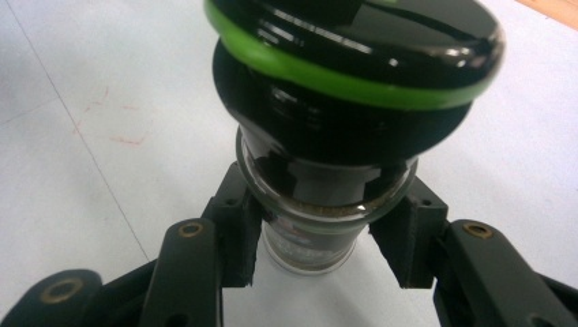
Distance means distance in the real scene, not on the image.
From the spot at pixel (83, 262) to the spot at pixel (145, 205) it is 1.4 in.
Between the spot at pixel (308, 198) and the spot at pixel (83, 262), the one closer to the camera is the spot at pixel (308, 198).
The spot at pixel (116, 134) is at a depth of 6.5 in.
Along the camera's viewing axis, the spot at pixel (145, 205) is 5.7 in out.
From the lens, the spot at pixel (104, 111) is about 6.8 in away.
